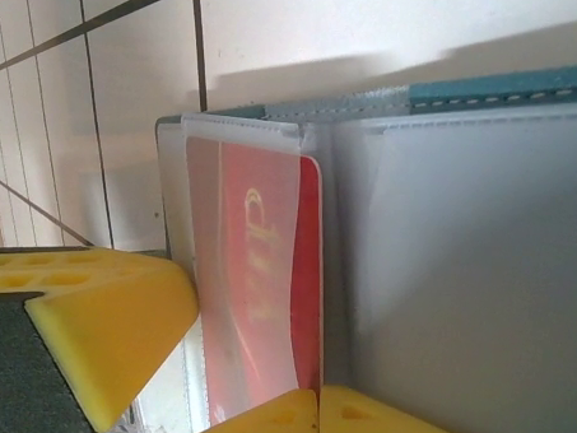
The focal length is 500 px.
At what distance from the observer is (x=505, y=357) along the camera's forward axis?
0.065m

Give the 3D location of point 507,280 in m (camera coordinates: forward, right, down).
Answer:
(0.063, 0.028, 0.008)

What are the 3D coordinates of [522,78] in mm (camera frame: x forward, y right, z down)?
(59, 28, -17)

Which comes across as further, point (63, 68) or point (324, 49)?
point (63, 68)

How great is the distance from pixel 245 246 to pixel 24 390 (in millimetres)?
57

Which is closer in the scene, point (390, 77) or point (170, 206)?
point (390, 77)

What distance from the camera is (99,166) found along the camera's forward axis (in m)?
0.222

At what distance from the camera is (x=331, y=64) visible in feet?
0.306

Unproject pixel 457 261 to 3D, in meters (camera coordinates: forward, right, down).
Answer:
(0.068, 0.023, 0.006)

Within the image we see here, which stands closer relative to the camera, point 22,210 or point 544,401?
point 544,401

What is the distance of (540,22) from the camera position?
61 mm

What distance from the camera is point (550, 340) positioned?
59 millimetres

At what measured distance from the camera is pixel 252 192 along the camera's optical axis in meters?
0.099

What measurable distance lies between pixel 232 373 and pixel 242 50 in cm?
7.6

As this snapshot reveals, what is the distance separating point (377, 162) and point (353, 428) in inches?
1.57

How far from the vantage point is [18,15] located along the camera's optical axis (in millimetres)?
305

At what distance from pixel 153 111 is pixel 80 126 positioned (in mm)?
90

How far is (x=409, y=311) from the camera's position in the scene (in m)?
0.076

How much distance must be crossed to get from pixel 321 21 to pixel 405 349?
2.38 inches

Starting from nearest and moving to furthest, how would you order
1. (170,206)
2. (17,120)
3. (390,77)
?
1. (390,77)
2. (170,206)
3. (17,120)

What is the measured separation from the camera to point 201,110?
5.42 inches

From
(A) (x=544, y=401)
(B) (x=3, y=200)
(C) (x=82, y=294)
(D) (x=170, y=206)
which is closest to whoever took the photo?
(A) (x=544, y=401)
